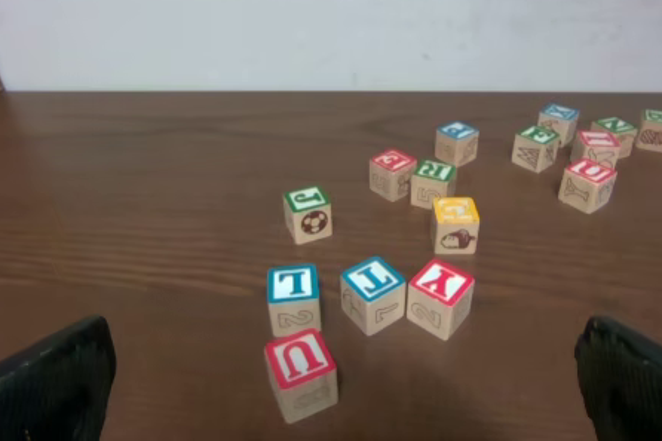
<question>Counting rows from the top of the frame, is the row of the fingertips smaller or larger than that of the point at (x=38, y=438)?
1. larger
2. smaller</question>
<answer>2. smaller</answer>
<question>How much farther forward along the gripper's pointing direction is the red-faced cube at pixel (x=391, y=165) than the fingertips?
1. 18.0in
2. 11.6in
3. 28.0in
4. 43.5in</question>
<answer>2. 11.6in</answer>
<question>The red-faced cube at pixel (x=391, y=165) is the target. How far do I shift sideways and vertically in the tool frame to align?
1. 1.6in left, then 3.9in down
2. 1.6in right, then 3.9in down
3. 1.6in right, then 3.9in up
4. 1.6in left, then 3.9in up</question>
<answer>2. 1.6in right, then 3.9in down</answer>
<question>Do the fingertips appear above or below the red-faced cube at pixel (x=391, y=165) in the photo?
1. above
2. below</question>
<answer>2. below</answer>
